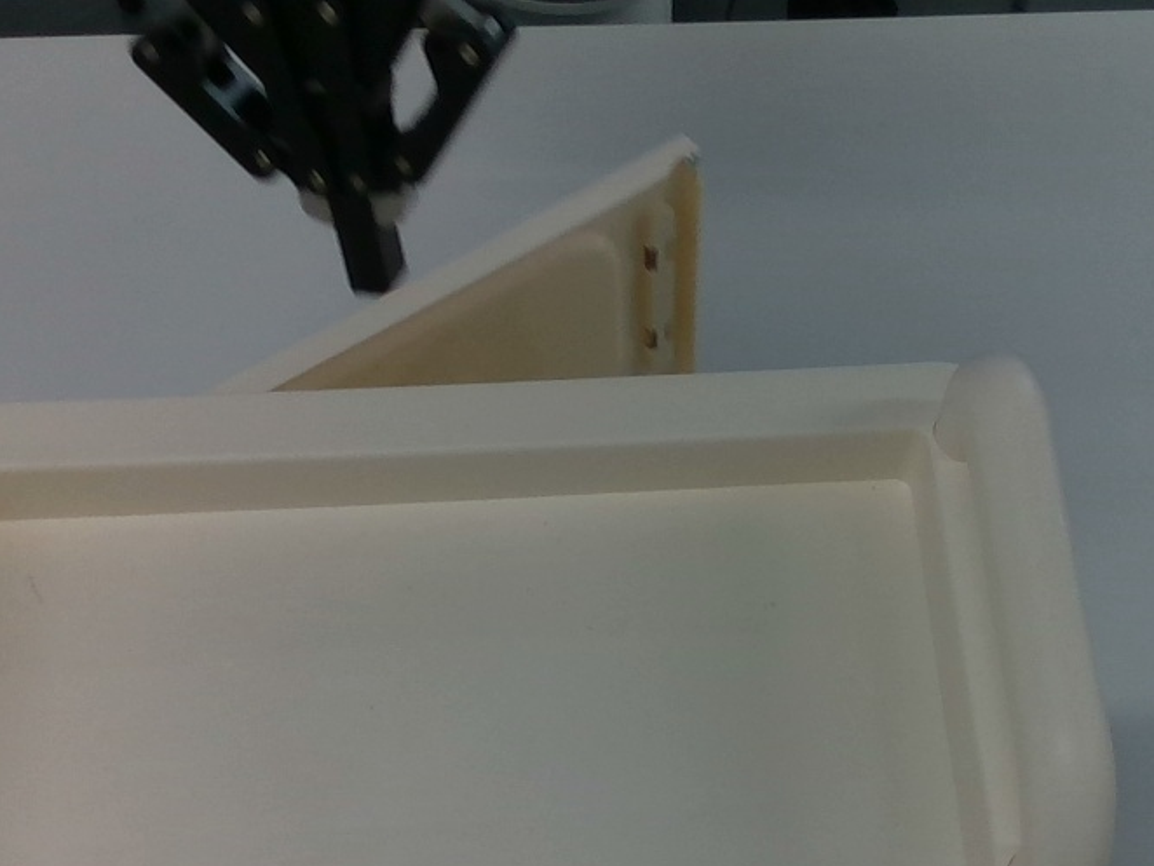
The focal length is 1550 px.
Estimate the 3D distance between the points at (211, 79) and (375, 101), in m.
0.056
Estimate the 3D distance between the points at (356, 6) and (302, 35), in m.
0.023
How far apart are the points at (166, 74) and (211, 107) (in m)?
0.017
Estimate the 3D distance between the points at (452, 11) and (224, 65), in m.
0.090
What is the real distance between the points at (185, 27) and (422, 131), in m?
0.085
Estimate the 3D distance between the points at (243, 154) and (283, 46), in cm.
4.6
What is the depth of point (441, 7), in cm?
48.6
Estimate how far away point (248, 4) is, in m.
0.483
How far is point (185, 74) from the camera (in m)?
0.511
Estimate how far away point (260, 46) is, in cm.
49.1
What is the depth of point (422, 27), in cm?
50.1
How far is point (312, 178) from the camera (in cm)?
52.6
